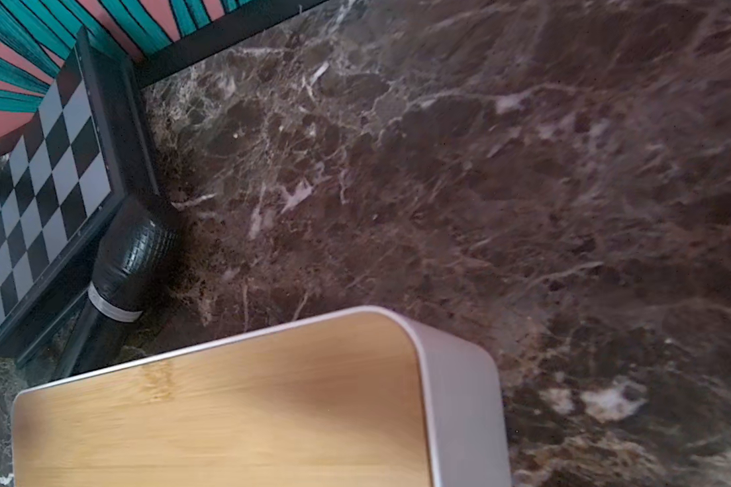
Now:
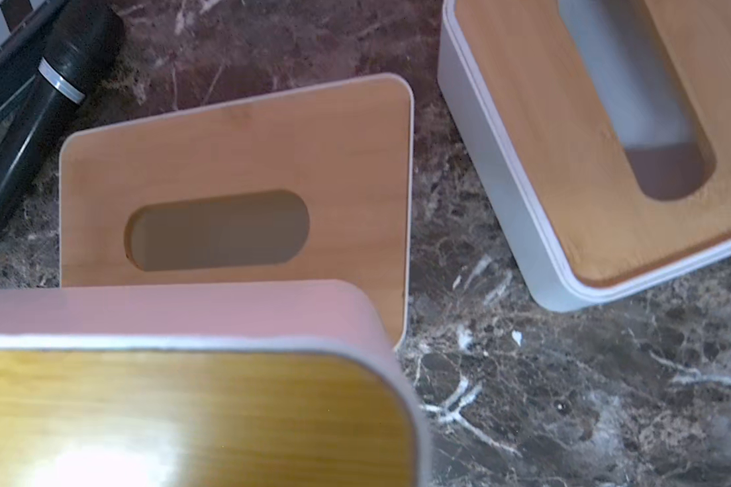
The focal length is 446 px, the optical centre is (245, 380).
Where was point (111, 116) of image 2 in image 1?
[172, 331]
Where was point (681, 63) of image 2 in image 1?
out of view
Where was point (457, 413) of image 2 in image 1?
out of view
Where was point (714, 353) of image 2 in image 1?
out of view
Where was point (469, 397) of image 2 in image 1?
out of view
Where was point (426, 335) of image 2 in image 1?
out of view
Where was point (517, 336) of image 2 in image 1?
out of view
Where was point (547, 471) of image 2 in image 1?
out of view
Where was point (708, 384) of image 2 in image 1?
out of view
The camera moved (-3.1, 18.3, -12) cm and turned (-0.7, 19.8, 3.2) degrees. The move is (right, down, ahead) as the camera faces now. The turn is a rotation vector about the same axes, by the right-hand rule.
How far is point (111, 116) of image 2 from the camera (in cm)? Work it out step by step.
Match in image 1: (172, 331)
Lens distortion: small, but non-square pixels can throw off triangulation
Estimated depth: about 37.8 cm
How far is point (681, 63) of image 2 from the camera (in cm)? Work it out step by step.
Match in image 1: out of view, so can't triangulate
Estimated depth: about 20.8 cm
